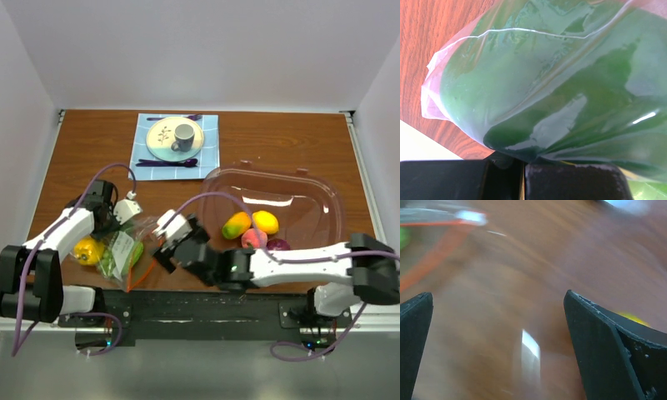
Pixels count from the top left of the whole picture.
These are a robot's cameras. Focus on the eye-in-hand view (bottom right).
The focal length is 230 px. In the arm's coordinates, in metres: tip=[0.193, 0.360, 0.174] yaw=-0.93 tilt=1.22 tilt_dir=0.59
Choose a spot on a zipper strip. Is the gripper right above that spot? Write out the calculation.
Zipper strip: at (413, 274)
Where the gripper would land: (483, 323)
Offset right in the picture ≈ -0.093 m
Offset up in the picture ≈ 0.062 m
Picture right, in the arm's axes = (cos(yaw), sin(yaw)) = (cos(-0.93), sin(-0.93)) = (0.598, -0.802)
Picture up, in the arm's axes = (-sin(yaw), cos(yaw)) = (0.802, 0.598)
Move = offset right * picture right + offset up * picture up = -0.093 * (0.598, -0.802) + 0.062 * (0.802, 0.598) = (-0.006, 0.112) m
Goal = tip + move = (0.193, 0.360) + (-0.006, 0.112) = (0.187, 0.472) m
Distance to move = sqrt((-0.006)^2 + 0.112^2) = 0.112 m
Lined up (within 0.02 m)? 0.112 >= 0.02, so no
